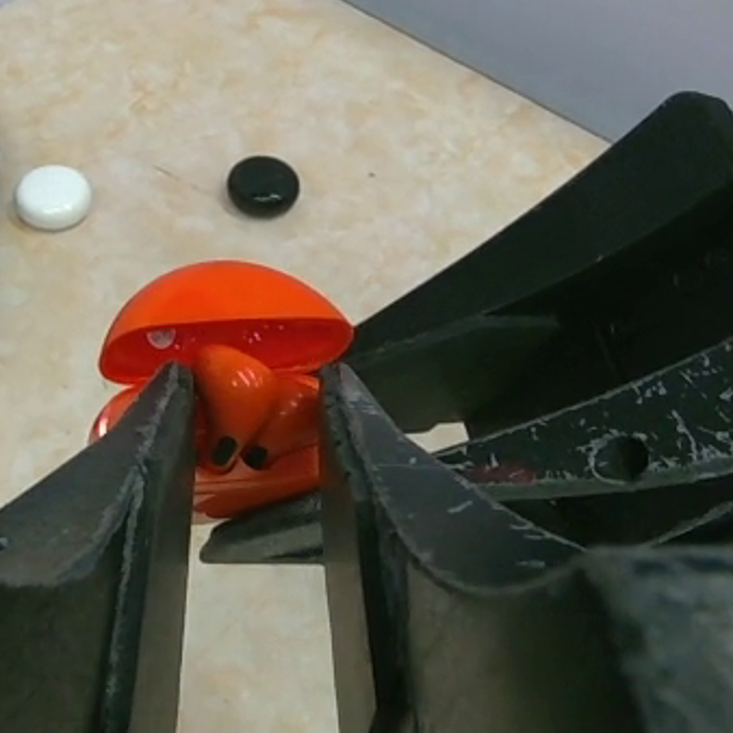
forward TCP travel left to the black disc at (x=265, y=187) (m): 0.327
